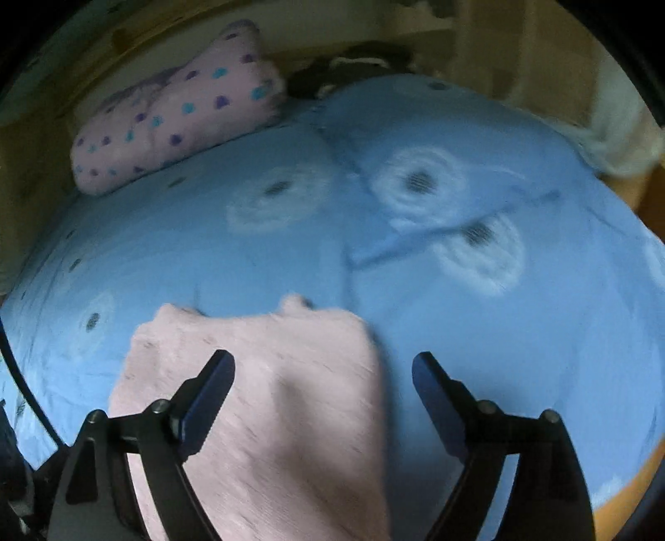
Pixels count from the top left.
(1) The spot at pixel x=434, y=409 is how far from the camera?
a) 8 cm b) 30 cm c) 16 cm d) 58 cm
Solution: a)
(2) Which is the far one, the spot at pixel x=226, y=154 or the spot at pixel x=180, y=322?
a) the spot at pixel x=180, y=322 b) the spot at pixel x=226, y=154
Solution: b)
(3) How far away from the viewer does the spot at pixel x=240, y=157 sit?
a) 88 cm b) 34 cm c) 54 cm
Solution: c)
(4) The spot at pixel x=405, y=138 closer than 42 cm to the lens?
a) Yes b) No
Solution: a)
(5) Range to the spot at pixel x=181, y=162?
a) 166 cm b) 66 cm c) 105 cm d) 42 cm
Solution: b)
